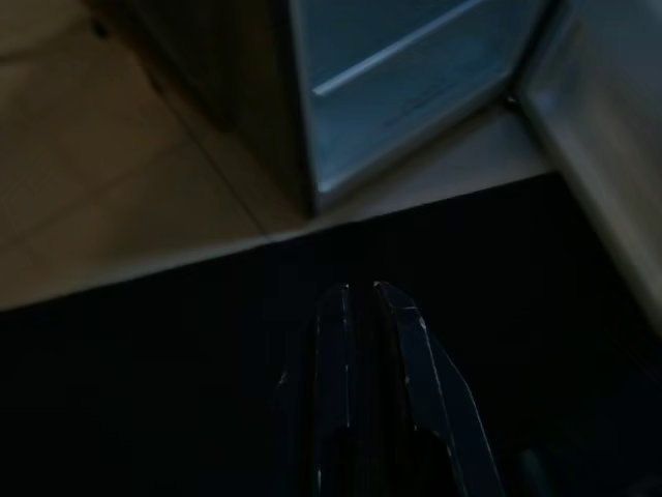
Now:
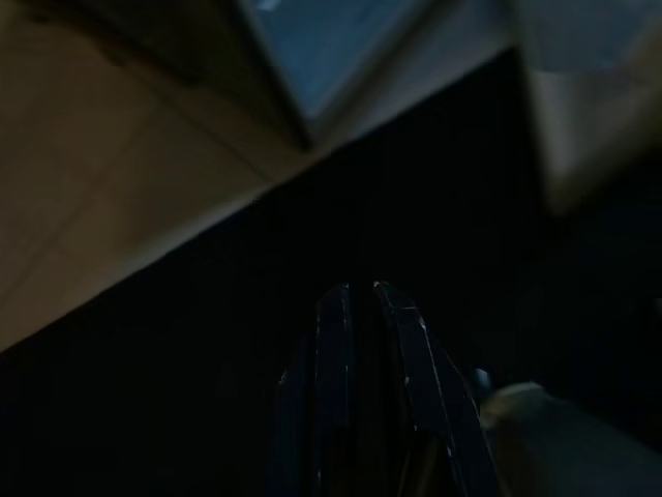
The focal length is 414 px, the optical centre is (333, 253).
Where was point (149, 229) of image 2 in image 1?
[135, 248]
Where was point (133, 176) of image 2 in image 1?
[137, 194]
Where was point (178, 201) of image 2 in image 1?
[173, 230]
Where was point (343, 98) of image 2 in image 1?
[356, 184]
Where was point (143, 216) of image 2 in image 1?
[133, 235]
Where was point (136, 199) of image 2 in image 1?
[132, 216]
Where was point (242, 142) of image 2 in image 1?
[251, 194]
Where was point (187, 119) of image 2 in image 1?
[206, 159]
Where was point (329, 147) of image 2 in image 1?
[331, 222]
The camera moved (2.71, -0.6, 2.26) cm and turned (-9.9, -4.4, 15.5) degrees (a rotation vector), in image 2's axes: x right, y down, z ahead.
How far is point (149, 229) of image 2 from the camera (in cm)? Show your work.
In image 1: (135, 248)
Lens distortion: small
Without the rotation = (135, 248) rotated by (9.9, 4.4, -15.5) degrees = (168, 226)
Parallax in x = 168 - 149 = 19 px
Pixels from centre = 168 - 333 = -165 px
Depth = (focal length * move right - pixels from centre * move ahead) / parallax = (414 * 2.71 - (-165) * 2.26) / 19 = (1121.94 - (-372.9)) / 19 = 1494.84 / 19 = 78.7 cm
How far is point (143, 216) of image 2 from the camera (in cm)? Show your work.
In image 1: (133, 235)
Lens distortion: small
Without the rotation = (133, 235) rotated by (9.9, 4.4, -15.5) degrees = (162, 214)
Parallax in x = 162 - 143 = 19 px
Pixels from centre = 162 - 333 = -171 px
Depth = (focal length * move right - pixels from centre * move ahead) / parallax = (414 * 2.71 - (-171) * 2.26) / 19 = (1121.94 - (-386.46)) / 19 = 1508.4 / 19 = 79.4 cm
